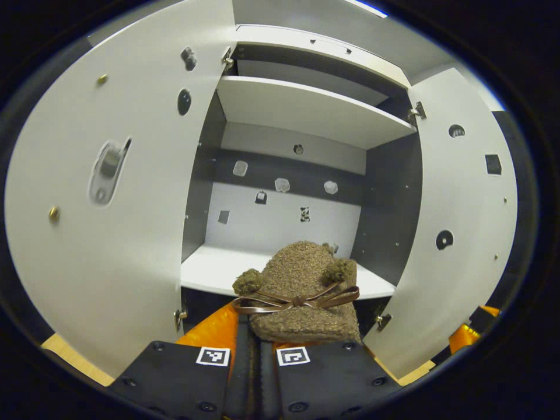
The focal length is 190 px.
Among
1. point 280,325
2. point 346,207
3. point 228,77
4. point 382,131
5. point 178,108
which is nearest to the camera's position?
point 280,325

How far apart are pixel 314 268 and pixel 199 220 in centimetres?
39.1

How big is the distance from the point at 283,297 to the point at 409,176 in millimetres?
474

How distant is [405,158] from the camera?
40.5cm

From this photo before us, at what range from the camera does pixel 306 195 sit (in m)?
0.578

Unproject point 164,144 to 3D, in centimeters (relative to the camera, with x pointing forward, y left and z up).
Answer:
(16.6, 12.4, 8.5)

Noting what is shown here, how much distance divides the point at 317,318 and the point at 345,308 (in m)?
0.025

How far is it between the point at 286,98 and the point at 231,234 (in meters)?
0.457

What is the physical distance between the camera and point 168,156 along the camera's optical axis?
0.182 meters

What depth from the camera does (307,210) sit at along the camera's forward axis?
0.583m

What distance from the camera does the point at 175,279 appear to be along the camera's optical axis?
25.5 cm

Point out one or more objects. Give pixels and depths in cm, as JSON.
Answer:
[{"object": "shoe cabinet", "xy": [312, 111], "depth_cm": 40.3}, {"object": "ribbon bow", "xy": [296, 301], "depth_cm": 10.1}]

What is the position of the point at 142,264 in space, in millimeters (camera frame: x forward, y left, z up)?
(157, 149, -69)

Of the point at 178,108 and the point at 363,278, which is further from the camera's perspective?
the point at 363,278

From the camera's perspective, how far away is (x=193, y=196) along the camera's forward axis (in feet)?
1.190

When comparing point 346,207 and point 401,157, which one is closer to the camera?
point 401,157

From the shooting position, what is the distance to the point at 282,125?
0.514 metres

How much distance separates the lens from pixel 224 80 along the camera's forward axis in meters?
0.278
